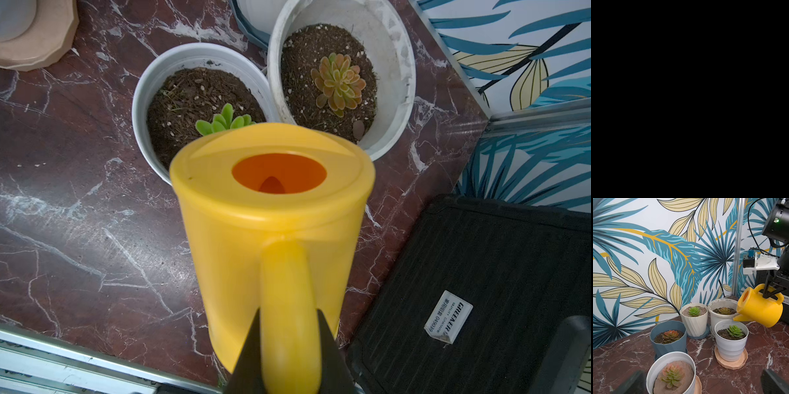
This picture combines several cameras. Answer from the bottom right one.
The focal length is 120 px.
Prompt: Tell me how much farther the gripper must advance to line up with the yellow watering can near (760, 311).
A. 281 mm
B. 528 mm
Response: A

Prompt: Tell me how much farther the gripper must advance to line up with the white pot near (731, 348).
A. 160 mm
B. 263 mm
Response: B

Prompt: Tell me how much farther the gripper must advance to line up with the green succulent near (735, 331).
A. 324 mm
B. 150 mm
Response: A

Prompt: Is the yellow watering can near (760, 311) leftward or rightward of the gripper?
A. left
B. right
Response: B

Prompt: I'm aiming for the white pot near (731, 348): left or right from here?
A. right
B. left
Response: A

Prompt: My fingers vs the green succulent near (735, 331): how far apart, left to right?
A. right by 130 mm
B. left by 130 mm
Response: A

